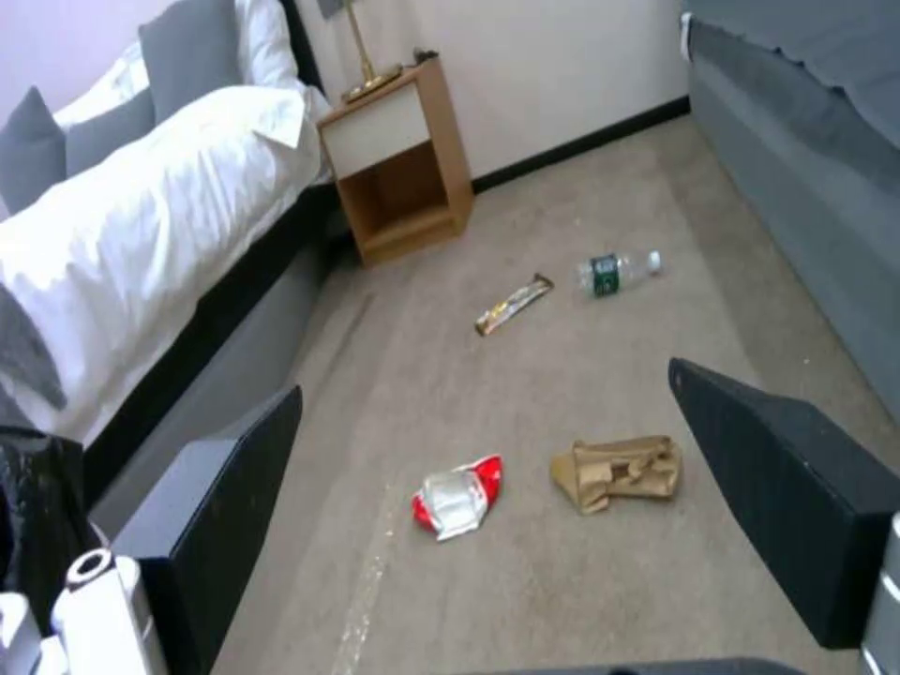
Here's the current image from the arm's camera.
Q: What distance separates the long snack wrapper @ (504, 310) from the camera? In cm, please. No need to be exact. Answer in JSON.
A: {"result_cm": 114}
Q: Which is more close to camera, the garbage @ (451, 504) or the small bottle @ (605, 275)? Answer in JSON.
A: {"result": "garbage"}
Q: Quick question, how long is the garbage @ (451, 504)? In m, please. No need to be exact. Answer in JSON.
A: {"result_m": 0.15}
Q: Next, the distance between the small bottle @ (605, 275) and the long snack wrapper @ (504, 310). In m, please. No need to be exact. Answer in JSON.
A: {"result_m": 0.25}
